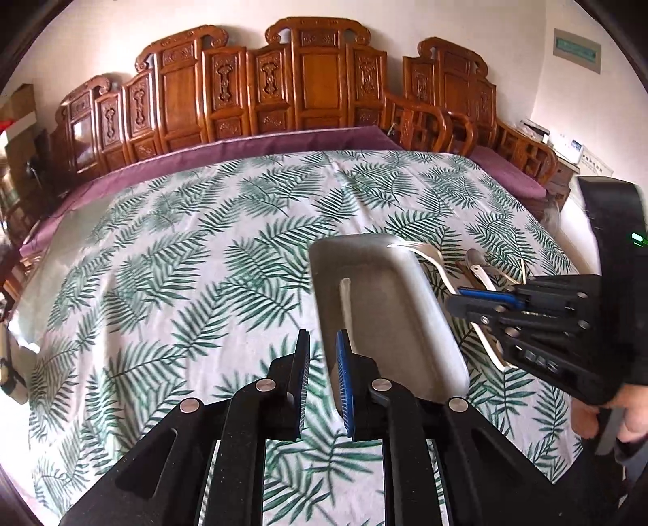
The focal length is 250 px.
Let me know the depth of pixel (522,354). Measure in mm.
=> 99
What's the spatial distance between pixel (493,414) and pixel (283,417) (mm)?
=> 260
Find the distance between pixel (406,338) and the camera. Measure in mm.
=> 260
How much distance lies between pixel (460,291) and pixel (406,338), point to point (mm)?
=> 100
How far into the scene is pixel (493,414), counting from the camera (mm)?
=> 196
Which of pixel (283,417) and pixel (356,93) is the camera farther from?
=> pixel (356,93)
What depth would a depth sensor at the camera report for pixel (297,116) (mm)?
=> 1040
